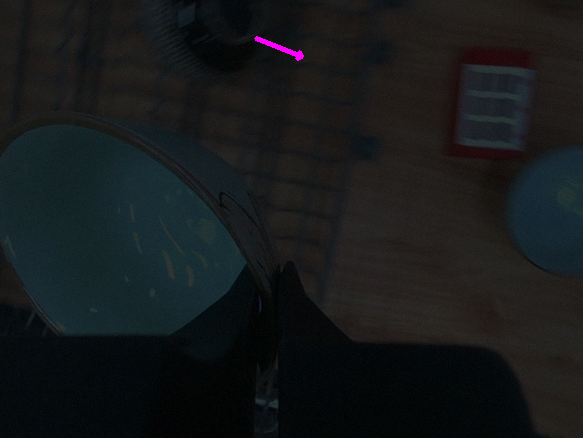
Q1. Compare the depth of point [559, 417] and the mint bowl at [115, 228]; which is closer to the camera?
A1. The mint bowl at [115, 228].

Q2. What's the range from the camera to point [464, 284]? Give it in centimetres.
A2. About 41.0 centimetres.

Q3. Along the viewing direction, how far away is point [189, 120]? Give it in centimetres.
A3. About 40.7 centimetres.

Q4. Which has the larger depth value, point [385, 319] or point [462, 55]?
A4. Point [385, 319].

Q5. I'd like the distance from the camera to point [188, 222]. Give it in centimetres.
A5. About 16.9 centimetres.

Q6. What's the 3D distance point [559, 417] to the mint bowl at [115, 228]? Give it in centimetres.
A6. About 48.8 centimetres.

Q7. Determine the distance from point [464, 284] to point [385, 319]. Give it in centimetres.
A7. About 8.9 centimetres.

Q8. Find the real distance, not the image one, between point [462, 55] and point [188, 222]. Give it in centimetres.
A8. About 31.5 centimetres.

